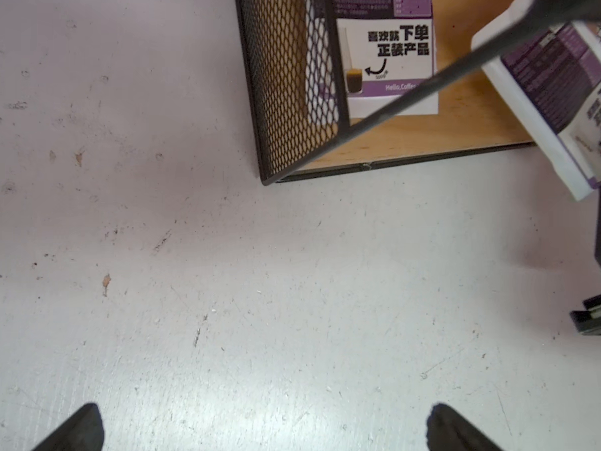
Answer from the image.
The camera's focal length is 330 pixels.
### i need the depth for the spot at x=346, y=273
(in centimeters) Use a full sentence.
From where the picture was taken, the spot at x=346, y=273 is about 22.3 centimeters away.

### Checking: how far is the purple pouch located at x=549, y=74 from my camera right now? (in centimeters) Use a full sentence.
Looking through the camera, the purple pouch located at x=549, y=74 is about 23.3 centimeters away.

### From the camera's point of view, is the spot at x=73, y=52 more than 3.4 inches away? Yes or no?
Yes

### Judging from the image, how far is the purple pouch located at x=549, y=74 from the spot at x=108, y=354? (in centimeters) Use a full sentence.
The direct distance between the purple pouch located at x=549, y=74 and the spot at x=108, y=354 works out to 30.5 centimeters.

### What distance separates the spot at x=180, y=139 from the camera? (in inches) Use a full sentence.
The spot at x=180, y=139 has a depth from the camera of 7.2 inches.

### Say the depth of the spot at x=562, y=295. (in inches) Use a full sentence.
In this image, the depth of the spot at x=562, y=295 is roughly 11.9 inches.

